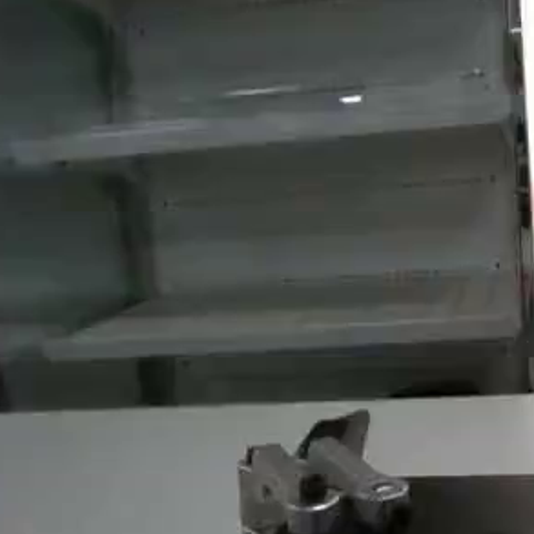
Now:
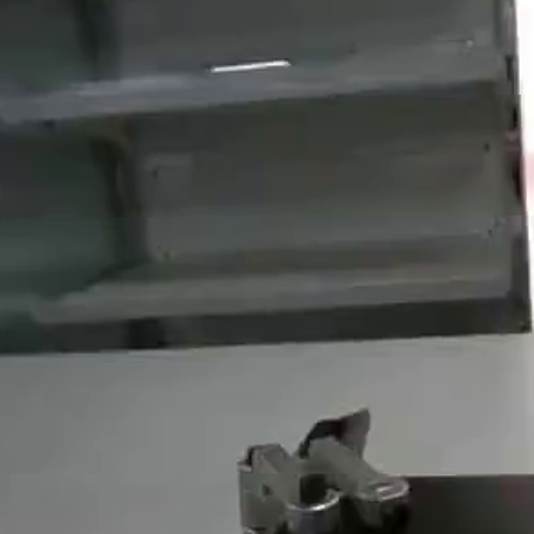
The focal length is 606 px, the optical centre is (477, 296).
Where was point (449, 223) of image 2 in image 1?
[456, 257]
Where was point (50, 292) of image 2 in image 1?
[60, 328]
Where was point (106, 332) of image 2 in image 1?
[115, 366]
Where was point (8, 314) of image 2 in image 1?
[19, 351]
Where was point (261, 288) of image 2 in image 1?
[270, 326]
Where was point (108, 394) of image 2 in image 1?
[119, 455]
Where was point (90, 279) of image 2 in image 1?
[100, 314]
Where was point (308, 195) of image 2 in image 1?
[317, 229]
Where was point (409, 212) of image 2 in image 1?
[416, 246]
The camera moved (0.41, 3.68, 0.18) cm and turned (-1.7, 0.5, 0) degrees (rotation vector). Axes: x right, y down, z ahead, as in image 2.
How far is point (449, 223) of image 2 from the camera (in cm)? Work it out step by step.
Match in image 1: (456, 257)
Lens distortion: small
Without the rotation = (456, 257) rotated by (1.7, -0.5, 0) degrees = (451, 239)
Parallax in y = 239 − 223 = 16 px
Pixels from centre = 239 − 296 = -57 px
Depth = (focal length × move down − pixels from centre × move ahead) / parallax = (606 × 3.68 − (-57) × 0.18) / 16 = (2230.08 − (-10.26)) / 16 = 2240.34 / 16 = 140.0 cm
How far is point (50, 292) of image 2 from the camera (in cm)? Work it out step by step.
Match in image 1: (60, 328)
Lens distortion: too large to triangulate
Depth ≈ 117.9 cm
